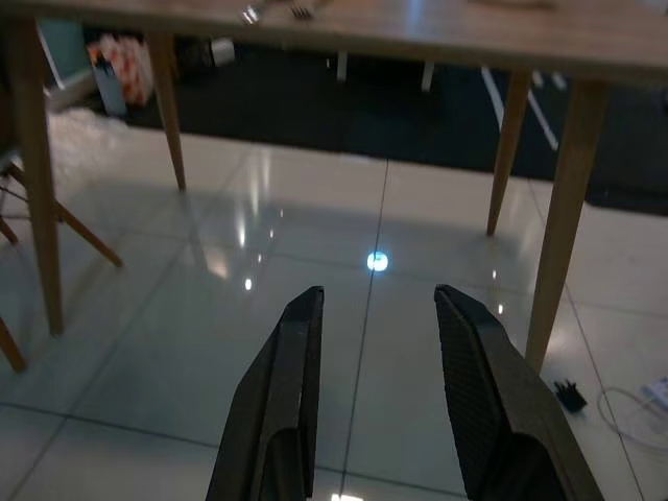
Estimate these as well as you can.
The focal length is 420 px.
> Who is nearer to the camera, point 339,477 or point 291,436?
point 291,436
> What's the distance from my viewpoint to point 44,471? [inches] Leave out the unit.
30.1
> I want the one farther from the camera, point 646,392 or point 557,236.
point 646,392
> In terms of distance to the camera, which is greater: point 52,280 or point 588,132?
point 52,280
> Distance between point 52,280 and point 557,236 please
[inches] Leave out the unit.
38.9
> How far is point 588,132 away from point 44,471? [inches] Leave out the unit.
41.4
> Could you work out the distance between point 291,436 and point 646,392? [inches] Leave out the unit.
46.7
